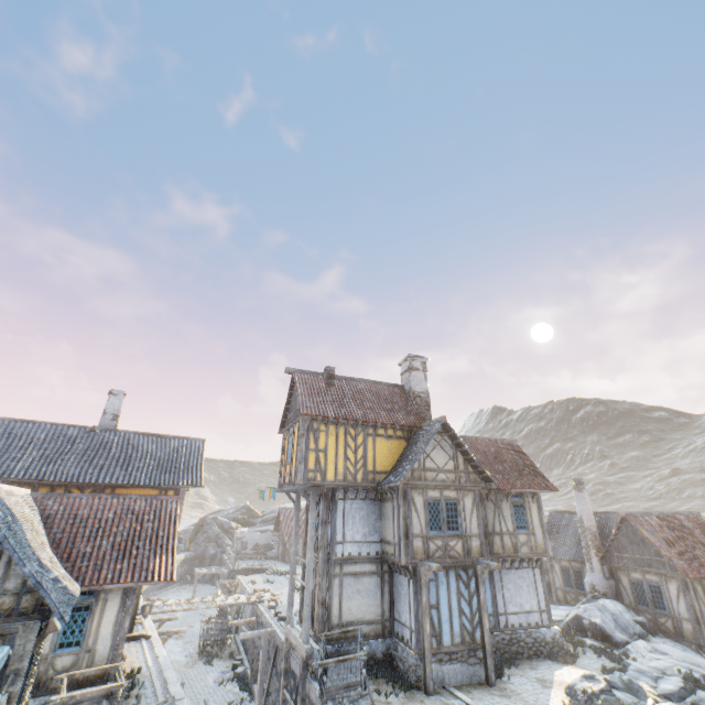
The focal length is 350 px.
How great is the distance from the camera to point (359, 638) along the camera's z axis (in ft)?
41.7

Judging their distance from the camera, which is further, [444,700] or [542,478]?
[542,478]

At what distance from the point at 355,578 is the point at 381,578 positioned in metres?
1.28

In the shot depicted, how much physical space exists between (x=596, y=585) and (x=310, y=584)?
60.9 ft

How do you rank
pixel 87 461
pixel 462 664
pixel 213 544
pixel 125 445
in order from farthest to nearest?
1. pixel 213 544
2. pixel 125 445
3. pixel 87 461
4. pixel 462 664

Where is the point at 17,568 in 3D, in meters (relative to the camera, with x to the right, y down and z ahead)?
(-8.15, 5.26, 8.56)

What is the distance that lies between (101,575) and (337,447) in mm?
9862

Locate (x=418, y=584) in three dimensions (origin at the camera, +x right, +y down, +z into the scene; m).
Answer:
(2.63, 9.32, 14.16)

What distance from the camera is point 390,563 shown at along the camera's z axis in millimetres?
15352

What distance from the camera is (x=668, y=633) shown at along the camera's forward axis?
61.4ft

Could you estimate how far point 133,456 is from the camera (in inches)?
779

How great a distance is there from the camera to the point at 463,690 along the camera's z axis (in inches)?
507

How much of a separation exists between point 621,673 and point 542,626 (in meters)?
3.79

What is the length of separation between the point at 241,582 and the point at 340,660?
76.4 ft

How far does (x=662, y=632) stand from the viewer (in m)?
18.9

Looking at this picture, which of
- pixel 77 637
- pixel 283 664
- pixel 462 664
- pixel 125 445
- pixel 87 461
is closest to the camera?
pixel 77 637

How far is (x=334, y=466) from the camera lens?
1627 cm

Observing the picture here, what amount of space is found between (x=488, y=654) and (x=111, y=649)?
13751 mm

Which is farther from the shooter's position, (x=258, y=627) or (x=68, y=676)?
(x=258, y=627)

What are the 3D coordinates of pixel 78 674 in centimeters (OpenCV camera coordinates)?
(-874, 1029, 1126)

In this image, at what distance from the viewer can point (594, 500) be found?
2827 inches

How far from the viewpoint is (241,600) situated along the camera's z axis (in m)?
23.5

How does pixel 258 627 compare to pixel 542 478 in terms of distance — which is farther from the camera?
pixel 258 627
